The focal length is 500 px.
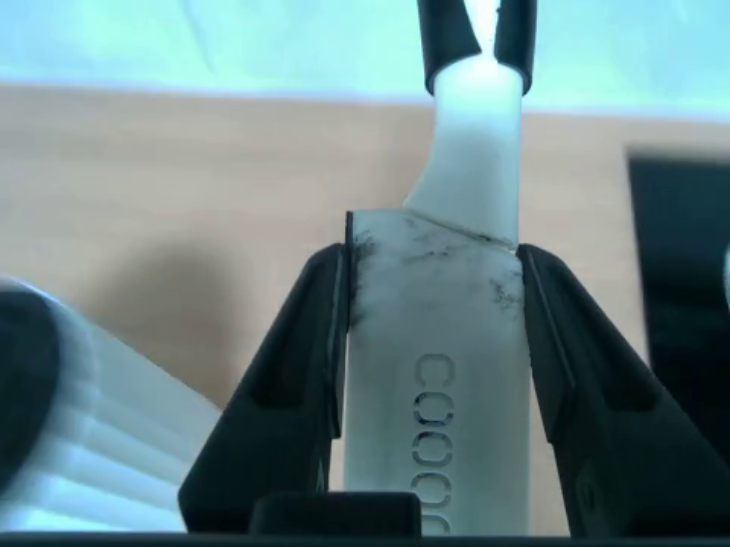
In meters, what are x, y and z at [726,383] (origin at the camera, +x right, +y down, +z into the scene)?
(0.276, 0.084, 0.361)

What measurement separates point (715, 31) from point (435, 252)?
499 millimetres

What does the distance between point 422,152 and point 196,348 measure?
299 millimetres

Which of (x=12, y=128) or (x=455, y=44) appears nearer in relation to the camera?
(x=455, y=44)

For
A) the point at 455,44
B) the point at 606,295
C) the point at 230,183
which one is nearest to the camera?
the point at 455,44

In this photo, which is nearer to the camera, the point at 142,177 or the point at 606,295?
the point at 606,295

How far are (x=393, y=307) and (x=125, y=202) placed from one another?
1.742 feet

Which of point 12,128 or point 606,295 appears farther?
point 12,128

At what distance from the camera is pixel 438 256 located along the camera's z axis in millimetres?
122

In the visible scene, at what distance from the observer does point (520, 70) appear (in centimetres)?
13.1

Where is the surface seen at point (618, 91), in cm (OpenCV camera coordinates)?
(27.0, -19.4, 51.2)

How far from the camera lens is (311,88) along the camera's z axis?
603 mm

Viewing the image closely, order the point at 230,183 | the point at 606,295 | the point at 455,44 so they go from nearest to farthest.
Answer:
the point at 455,44 → the point at 606,295 → the point at 230,183

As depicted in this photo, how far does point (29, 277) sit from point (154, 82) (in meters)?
0.29

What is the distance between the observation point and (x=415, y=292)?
0.395 feet

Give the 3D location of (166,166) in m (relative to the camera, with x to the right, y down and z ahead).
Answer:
(-0.229, -0.125, 0.593)

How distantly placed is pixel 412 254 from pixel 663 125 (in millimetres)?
519

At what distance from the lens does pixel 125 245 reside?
0.53 metres

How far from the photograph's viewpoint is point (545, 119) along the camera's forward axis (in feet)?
1.79

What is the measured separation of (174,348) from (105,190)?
0.24 metres

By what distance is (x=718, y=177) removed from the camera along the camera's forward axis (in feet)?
1.53

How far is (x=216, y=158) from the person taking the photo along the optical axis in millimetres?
587

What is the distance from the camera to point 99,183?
23.44 inches
